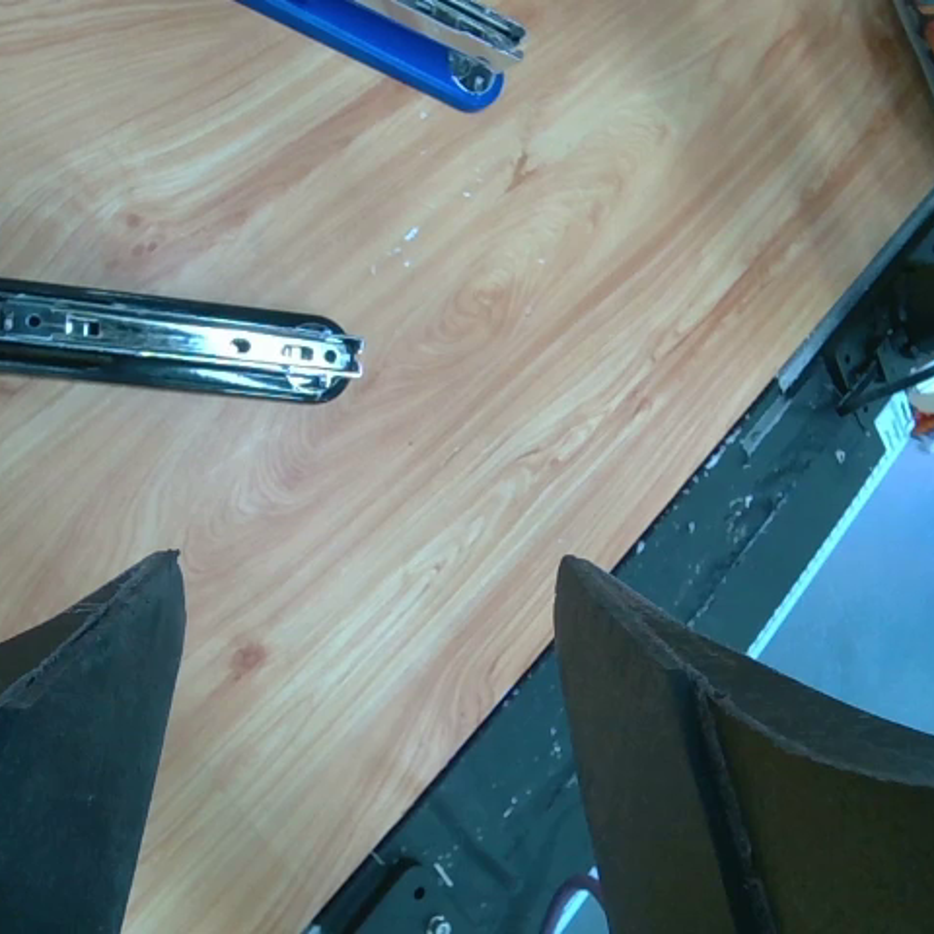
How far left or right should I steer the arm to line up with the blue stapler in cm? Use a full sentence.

For the fingers to line up with the blue stapler, the hand should shift 3.0 centimeters right.

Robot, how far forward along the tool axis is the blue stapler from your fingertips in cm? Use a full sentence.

For the fingertips to be even with the blue stapler, the arm must advance 30.3 centimeters.

